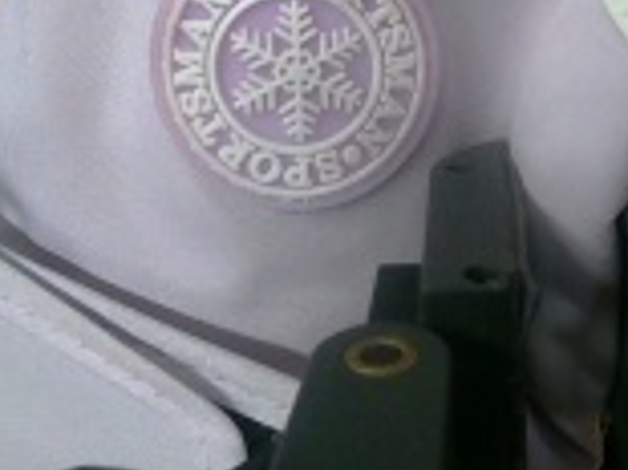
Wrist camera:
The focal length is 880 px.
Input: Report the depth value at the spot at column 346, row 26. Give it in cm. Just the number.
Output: 9.1
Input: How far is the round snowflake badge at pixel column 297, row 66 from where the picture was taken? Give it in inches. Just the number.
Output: 3.7
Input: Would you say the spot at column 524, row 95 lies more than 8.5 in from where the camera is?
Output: no
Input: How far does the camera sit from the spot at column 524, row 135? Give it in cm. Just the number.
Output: 9.2
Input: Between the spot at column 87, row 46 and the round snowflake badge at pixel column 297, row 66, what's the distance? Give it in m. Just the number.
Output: 0.024
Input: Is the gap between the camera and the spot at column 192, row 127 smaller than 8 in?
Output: yes
